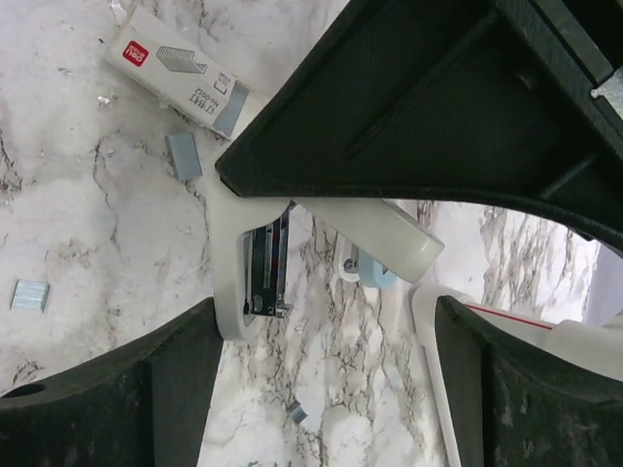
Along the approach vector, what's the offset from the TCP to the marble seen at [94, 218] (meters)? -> 0.068 meters forward.
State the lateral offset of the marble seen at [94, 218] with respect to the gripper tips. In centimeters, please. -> 12.0 centimeters left.
